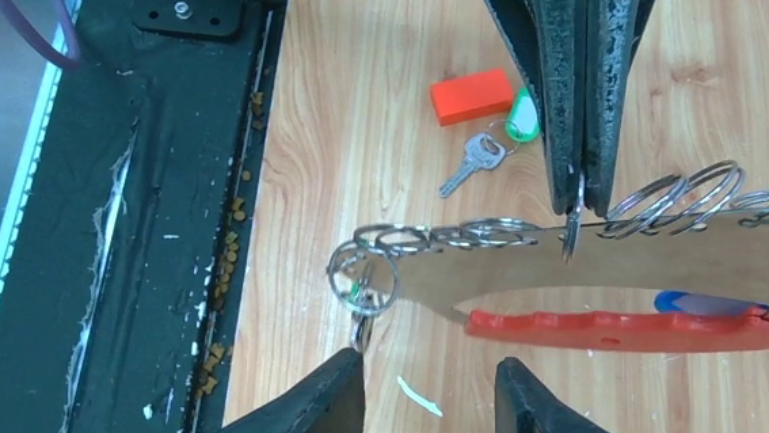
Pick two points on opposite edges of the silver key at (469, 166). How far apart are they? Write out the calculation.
Real size ≈ 5.3 cm
Endpoints: (441, 195), (497, 139)
Size in pixels = √((497 - 441)² + (195 - 139)²) = 79 px
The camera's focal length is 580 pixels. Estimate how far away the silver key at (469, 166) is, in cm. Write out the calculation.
Depth = focal length × real size / size in pixels = 580 × 5.3 / 79 = 38.9 cm
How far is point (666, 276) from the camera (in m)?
0.136
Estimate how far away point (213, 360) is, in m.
0.347
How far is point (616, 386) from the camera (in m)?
0.348
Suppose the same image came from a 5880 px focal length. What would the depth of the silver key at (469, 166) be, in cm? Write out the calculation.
Depth = focal length × real size / size in pixels = 5880 × 5.3 / 79 = 394.5 cm
